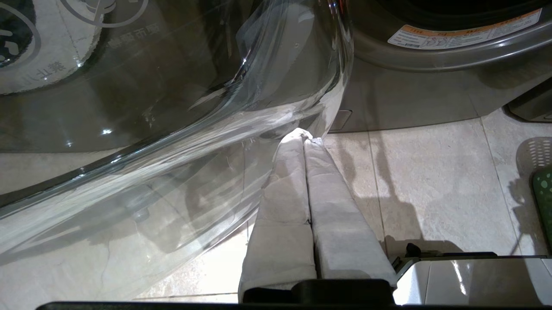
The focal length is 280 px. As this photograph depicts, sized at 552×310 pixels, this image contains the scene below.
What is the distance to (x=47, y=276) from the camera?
68.2cm

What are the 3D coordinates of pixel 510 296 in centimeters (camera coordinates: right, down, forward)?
(36.6, 21.2, 43.0)

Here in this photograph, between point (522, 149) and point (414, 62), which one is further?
point (522, 149)

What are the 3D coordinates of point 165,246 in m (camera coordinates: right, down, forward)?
(-0.277, 0.220, 0.707)

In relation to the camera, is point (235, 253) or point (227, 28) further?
point (235, 253)

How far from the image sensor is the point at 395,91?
57.4cm

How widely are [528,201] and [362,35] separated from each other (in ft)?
2.253

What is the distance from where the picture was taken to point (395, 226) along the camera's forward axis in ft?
2.336

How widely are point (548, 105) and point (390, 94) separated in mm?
485

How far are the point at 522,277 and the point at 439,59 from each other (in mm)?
385

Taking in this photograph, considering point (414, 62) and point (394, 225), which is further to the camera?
point (394, 225)

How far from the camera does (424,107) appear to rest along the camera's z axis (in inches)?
26.18

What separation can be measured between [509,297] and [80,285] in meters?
0.880

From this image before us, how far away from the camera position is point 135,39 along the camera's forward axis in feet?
1.322

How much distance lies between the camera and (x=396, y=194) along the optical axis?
73.8 cm

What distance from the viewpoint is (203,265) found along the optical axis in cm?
69.8

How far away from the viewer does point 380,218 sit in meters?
0.718
